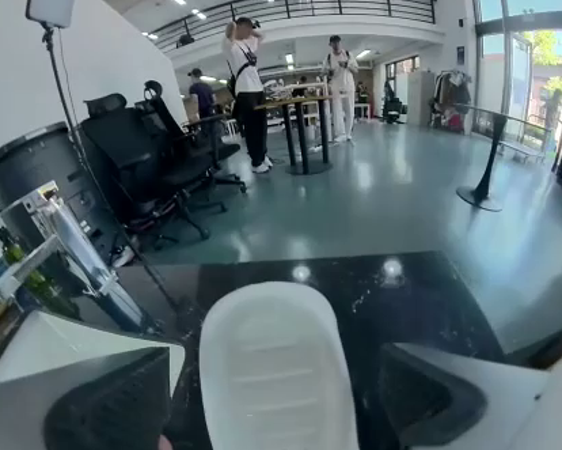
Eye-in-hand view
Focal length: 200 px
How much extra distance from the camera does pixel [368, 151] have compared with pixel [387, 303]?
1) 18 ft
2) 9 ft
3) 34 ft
2
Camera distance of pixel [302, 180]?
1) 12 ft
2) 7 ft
2
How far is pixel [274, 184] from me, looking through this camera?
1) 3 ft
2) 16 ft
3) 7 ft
3
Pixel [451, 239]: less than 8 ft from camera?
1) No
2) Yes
2
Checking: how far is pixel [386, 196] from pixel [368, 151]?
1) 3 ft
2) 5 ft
2
